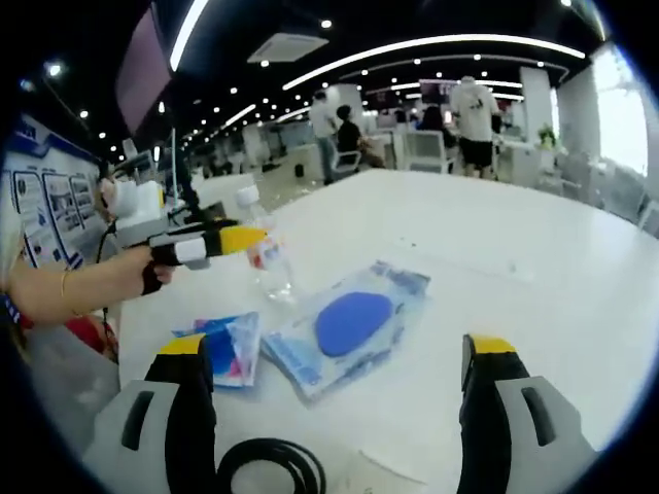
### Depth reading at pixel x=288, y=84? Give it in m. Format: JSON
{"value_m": 4.08}

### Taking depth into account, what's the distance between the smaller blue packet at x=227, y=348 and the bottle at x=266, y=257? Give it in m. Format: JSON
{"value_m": 0.13}

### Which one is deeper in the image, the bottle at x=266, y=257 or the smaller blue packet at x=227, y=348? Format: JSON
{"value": "bottle"}

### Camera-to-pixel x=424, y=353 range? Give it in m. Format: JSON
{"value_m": 0.20}

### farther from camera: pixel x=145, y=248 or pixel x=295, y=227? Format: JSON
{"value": "pixel x=295, y=227"}

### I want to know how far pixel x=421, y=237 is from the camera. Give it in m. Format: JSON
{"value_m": 0.42}

